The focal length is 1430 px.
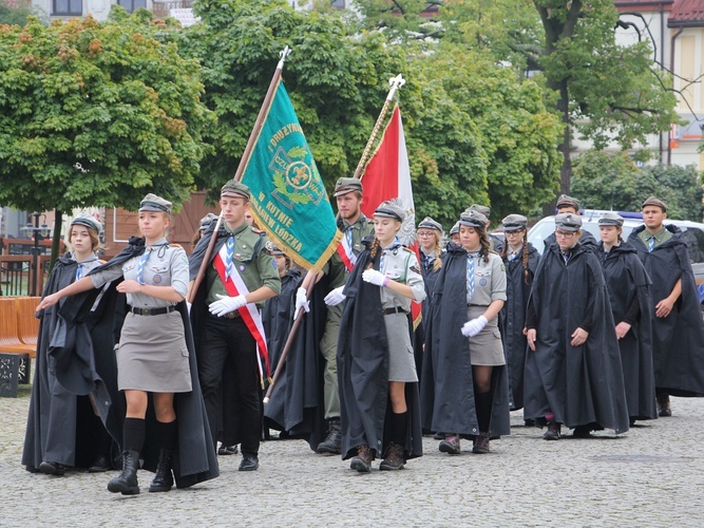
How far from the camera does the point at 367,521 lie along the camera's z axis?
722 cm

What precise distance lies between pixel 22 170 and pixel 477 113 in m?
17.5

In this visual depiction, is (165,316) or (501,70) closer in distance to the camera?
(165,316)

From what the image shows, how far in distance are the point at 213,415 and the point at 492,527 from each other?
2656mm

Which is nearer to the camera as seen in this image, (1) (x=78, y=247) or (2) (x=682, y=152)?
(1) (x=78, y=247)

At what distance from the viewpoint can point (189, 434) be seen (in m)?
8.41

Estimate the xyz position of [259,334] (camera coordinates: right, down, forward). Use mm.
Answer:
(-597, 452, 9202)

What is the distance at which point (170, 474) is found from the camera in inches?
336

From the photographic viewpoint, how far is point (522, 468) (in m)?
9.53

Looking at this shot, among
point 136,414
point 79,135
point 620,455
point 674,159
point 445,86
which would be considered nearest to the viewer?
point 136,414

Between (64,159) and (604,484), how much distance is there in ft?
36.7

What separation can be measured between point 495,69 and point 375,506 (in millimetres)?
28591

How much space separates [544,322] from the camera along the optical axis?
1192 centimetres

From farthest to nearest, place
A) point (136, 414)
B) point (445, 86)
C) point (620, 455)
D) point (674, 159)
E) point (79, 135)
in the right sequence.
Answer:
1. point (674, 159)
2. point (445, 86)
3. point (79, 135)
4. point (620, 455)
5. point (136, 414)

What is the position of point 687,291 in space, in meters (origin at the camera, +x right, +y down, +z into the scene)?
(3.33, 0.28, 14.18)

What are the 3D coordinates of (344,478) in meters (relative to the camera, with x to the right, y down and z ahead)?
(-0.05, 1.35, 8.96)

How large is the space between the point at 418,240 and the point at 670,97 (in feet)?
98.4

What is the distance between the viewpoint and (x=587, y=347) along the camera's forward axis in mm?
11713

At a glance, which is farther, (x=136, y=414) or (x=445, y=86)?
(x=445, y=86)

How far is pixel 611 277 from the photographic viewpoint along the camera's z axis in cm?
1303

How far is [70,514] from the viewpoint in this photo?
758 cm

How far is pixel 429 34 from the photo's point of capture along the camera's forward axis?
142ft

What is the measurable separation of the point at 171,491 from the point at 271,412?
2.60 m
